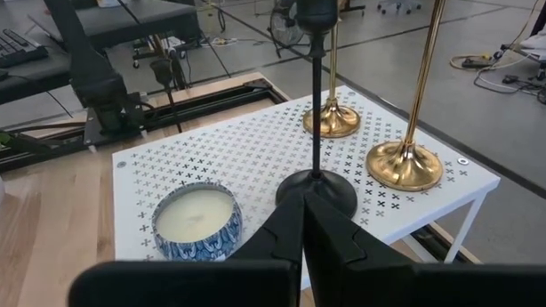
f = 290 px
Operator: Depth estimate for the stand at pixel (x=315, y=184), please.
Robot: 230 mm
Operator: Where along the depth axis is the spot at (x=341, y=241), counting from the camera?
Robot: 66 mm
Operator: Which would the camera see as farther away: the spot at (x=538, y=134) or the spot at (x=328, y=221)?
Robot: the spot at (x=538, y=134)
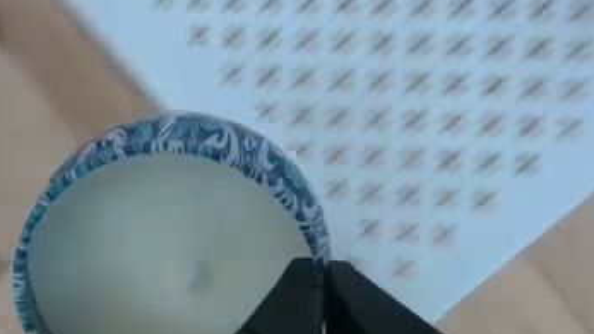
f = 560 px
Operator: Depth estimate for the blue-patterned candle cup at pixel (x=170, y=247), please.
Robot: 114 mm
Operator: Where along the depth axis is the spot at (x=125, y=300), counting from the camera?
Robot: 115 mm
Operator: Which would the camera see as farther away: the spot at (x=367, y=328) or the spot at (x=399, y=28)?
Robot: the spot at (x=399, y=28)
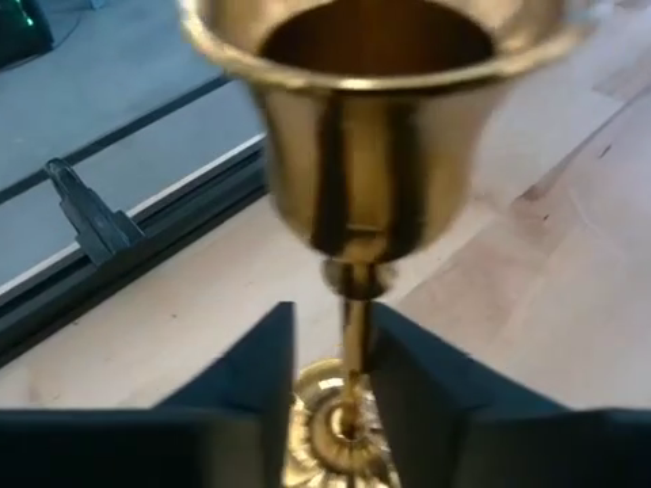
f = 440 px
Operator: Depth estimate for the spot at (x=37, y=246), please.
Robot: 1308 mm
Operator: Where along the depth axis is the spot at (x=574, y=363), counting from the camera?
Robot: 185 mm
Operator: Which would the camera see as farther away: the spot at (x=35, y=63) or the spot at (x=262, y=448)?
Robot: the spot at (x=35, y=63)
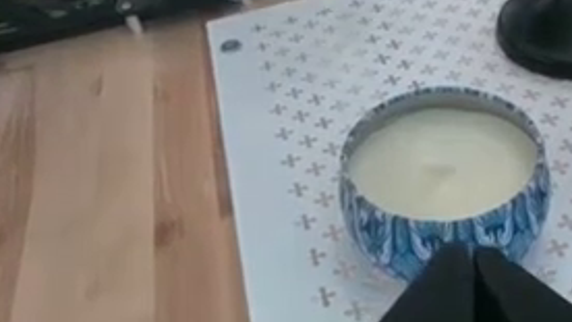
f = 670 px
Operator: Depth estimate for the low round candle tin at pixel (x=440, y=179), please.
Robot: 184 mm
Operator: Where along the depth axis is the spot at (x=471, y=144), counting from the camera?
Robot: 192 mm
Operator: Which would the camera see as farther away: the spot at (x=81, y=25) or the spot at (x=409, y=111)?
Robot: the spot at (x=81, y=25)
